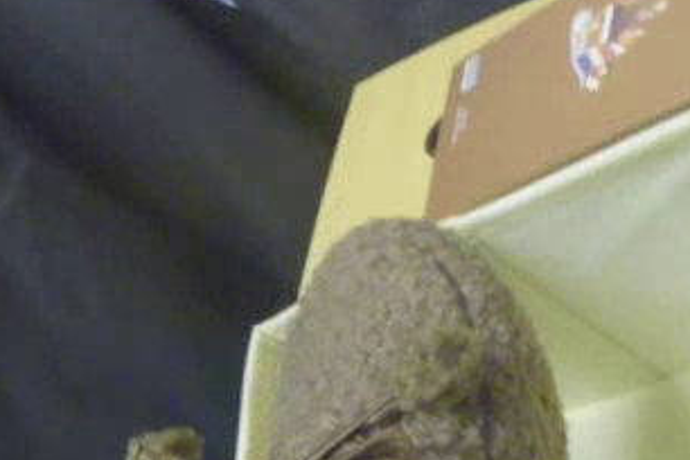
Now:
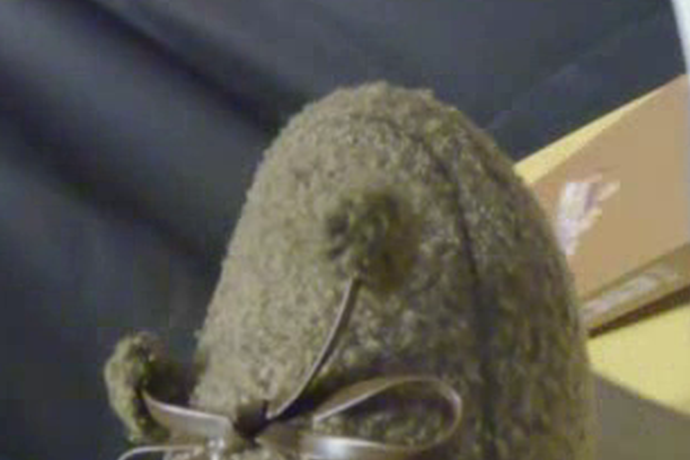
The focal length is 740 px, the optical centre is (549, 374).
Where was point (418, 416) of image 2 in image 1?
moved
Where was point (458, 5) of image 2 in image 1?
out of view
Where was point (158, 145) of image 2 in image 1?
out of view
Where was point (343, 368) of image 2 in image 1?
moved
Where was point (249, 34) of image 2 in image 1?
out of view
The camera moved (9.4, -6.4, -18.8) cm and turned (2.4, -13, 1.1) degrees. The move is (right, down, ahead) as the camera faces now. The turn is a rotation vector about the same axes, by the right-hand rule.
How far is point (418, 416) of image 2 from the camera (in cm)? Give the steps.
Same point in image 1: it moved, so can't triangulate
Estimated depth: about 12.1 cm
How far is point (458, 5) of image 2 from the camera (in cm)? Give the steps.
Same point in image 1: out of view, so can't triangulate
Estimated depth: about 79.1 cm
